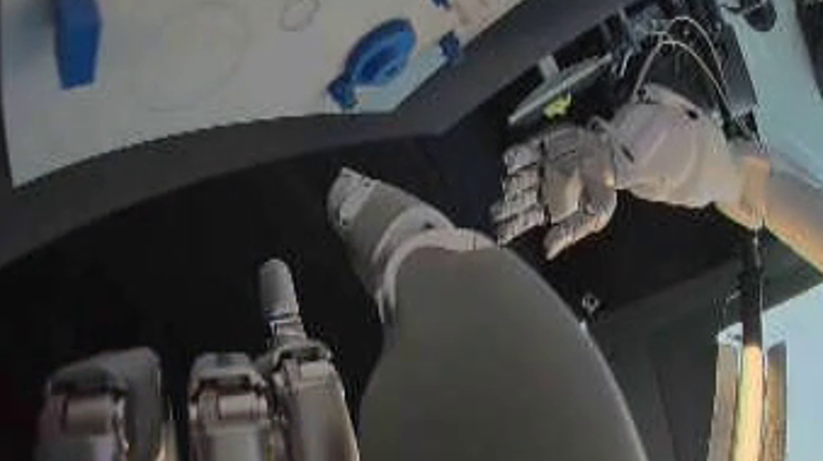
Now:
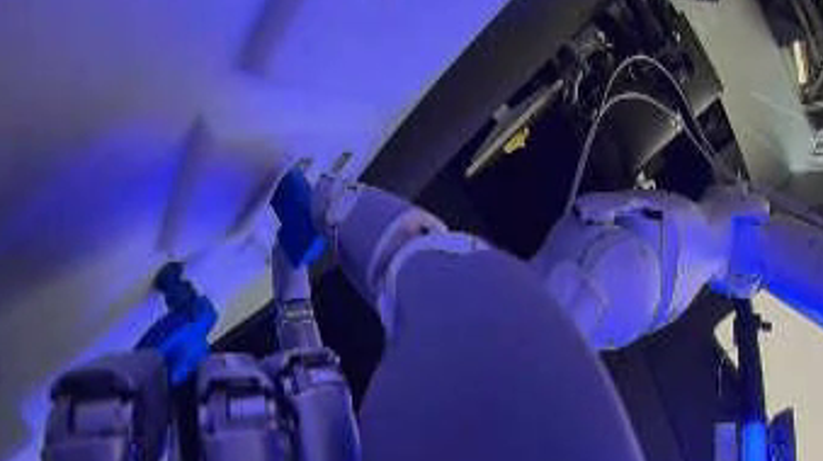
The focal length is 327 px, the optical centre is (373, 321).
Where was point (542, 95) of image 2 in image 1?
[590, 65]
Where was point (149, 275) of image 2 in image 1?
out of view
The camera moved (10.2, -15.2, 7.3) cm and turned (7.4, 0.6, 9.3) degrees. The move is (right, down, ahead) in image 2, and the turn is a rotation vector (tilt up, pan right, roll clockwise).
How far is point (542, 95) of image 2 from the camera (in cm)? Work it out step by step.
Same point in image 1: (590, 65)
Lens distortion: too large to triangulate
Estimated depth: about 119.7 cm
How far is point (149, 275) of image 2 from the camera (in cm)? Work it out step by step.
Same point in image 1: out of view, so can't triangulate
Estimated depth: about 11.5 cm
